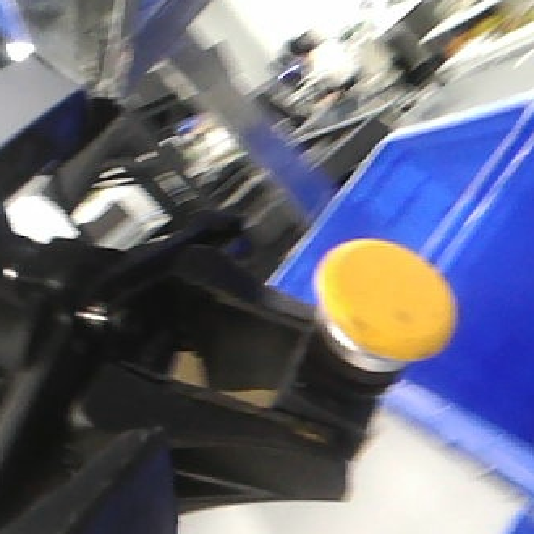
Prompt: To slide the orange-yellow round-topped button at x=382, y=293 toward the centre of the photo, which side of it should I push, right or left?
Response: right

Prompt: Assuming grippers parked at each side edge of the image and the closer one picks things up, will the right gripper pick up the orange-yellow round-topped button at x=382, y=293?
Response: yes

